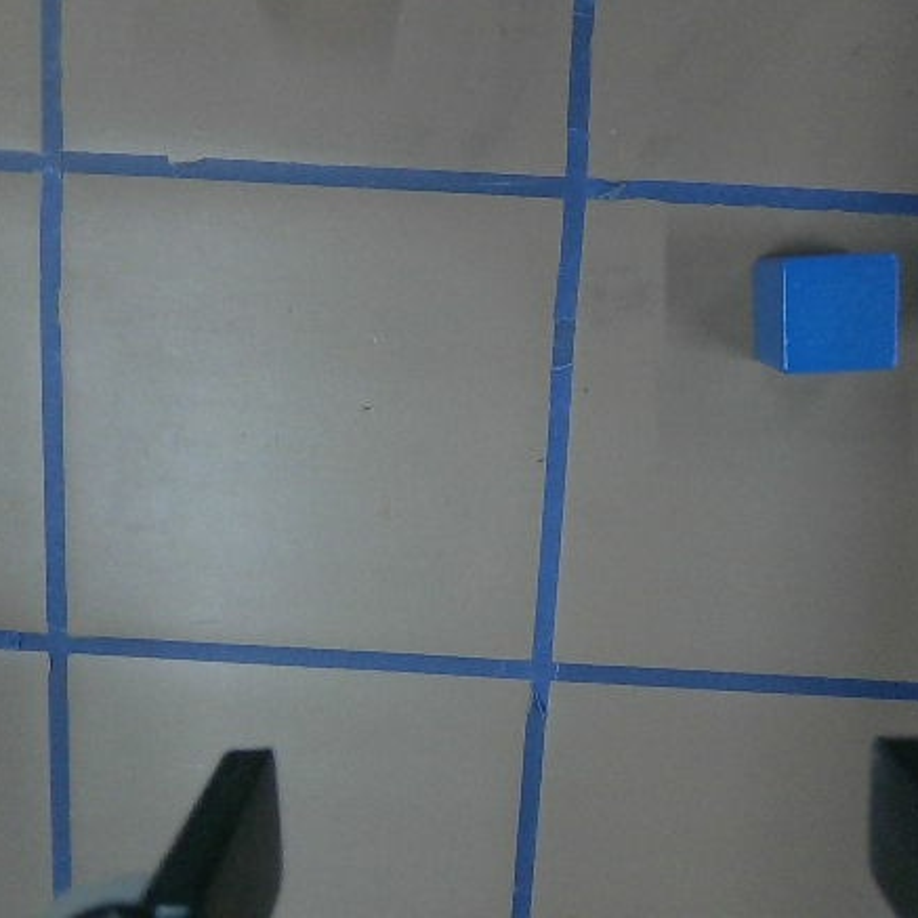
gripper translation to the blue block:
right: 12.3 cm / up: 7.6 cm / forward: 25.9 cm
